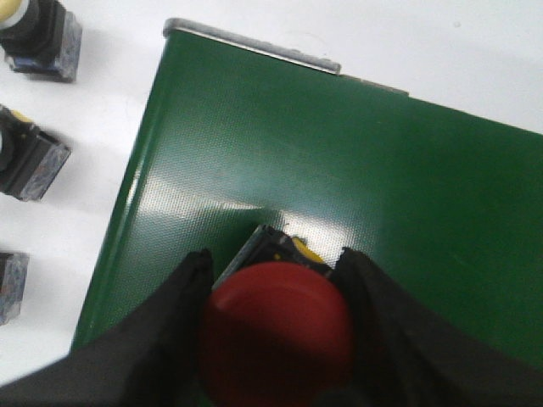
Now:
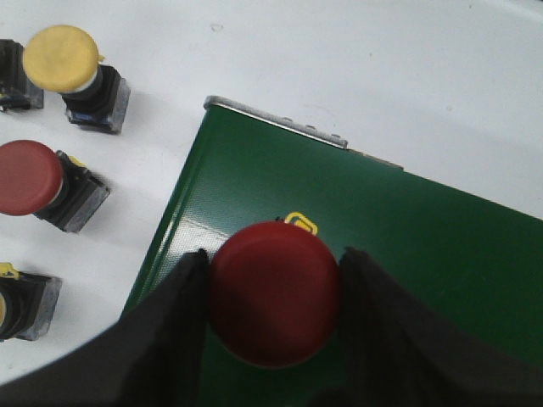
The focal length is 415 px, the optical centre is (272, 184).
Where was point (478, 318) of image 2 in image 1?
[504, 264]
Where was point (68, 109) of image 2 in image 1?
[7, 55]
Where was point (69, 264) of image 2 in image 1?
[33, 236]
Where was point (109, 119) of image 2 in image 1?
[56, 64]
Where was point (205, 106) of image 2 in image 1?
[164, 33]
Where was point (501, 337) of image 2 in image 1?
[529, 284]
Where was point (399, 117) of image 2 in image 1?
[400, 38]
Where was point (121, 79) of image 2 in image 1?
[67, 13]
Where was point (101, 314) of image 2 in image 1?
[77, 288]
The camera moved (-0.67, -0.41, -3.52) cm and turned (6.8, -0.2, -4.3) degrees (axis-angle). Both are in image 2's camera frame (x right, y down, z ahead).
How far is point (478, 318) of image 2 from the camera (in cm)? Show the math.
In image 1: (504, 264)
Lens distortion: small
Corrected for the turn = (504, 264) rotated by (-6.8, 0.2, 4.3) degrees = (505, 335)
Shift in x = 505 − 478 = 27 px
Pixels from centre = 505 − 272 = 233 px
Depth = (focal length × move right − pixels from centre × move ahead) / shift = (415 × (-0.67) − 233 × (-3.52)) / 27 = (-278.05 − (-820.16)) / 27 = 542.11 / 27 = 20.1 cm
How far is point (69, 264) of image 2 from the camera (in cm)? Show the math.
In image 1: (33, 236)
Lens distortion: small
Corrected for the turn = (33, 236) rotated by (-6.8, 0.2, 4.3) degrees = (25, 268)
Shift in x = 25 − 69 = -44 px
Pixels from centre = 25 − 272 = -247 px
Depth = (focal length × move right − pixels from centre × move ahead) / shift = (415 × (-0.67) − (-247) × (-3.52)) / (-44) = (-278.05 − 869.44) / (-44) = -1147.49 / (-44) = 26.1 cm
